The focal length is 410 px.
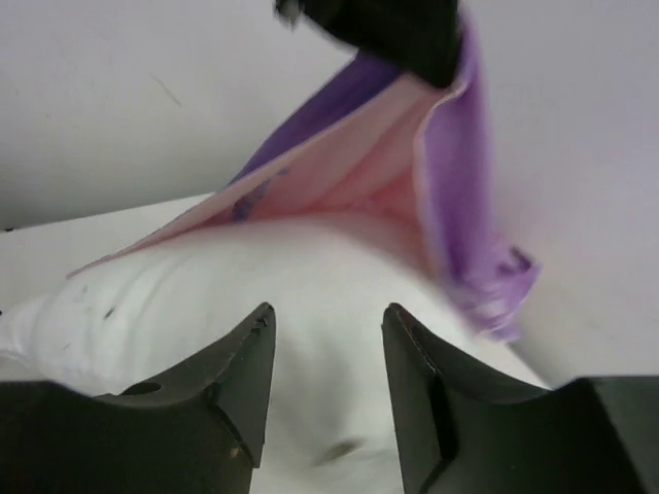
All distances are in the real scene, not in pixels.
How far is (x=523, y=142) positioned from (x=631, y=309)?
0.29 metres

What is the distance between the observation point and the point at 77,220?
638mm

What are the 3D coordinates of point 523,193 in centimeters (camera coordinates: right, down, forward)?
(31.3, -10.3, 65.3)

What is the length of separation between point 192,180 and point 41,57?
12.45 inches

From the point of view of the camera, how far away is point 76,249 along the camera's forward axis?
60.0cm

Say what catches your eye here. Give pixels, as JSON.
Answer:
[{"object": "white fabric", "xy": [207, 300]}]

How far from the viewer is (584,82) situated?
547mm

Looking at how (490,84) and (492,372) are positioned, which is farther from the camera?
(490,84)

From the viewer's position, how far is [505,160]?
0.67m

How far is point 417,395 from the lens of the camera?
0.09 meters

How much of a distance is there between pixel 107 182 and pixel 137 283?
57.7 centimetres

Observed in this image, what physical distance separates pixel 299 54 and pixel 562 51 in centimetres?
43.9

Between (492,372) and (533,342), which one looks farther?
(533,342)

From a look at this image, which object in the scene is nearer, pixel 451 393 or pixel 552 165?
pixel 451 393

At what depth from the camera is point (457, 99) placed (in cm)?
20.8

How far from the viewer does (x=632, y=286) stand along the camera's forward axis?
550 millimetres

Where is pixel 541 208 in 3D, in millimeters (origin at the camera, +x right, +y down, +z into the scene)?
(332, -78, 634)

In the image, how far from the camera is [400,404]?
0.368ft
